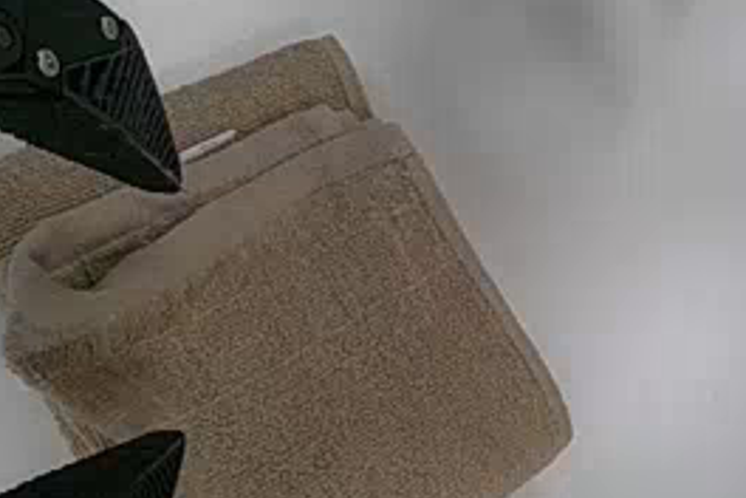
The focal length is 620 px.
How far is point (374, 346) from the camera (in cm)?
25.4
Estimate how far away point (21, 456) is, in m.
0.223
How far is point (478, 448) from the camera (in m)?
0.256
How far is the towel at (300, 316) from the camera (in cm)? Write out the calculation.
Real size ≈ 17.7 cm
Opposite edges: (74, 449), (457, 225)
Apparent size = √((457 − 74)² + (449 − 225)²) = 444 px
Depth = focal length × real size / apparent size = 620 × 17.7 / 444 = 24.7 cm
